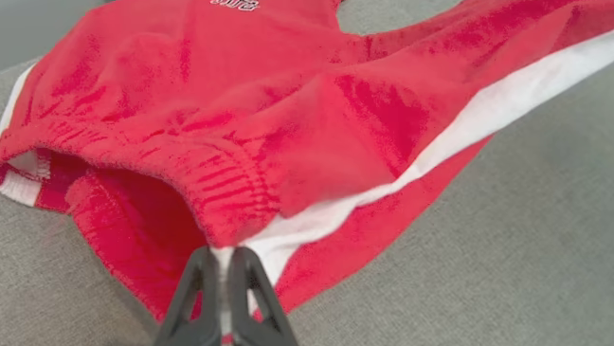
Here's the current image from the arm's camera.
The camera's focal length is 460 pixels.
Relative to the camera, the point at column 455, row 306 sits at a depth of 261 mm.
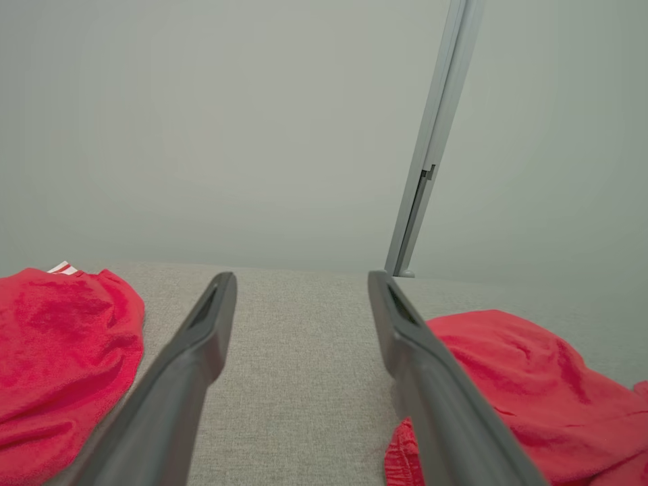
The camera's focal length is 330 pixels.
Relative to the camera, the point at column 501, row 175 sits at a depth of 777 mm.
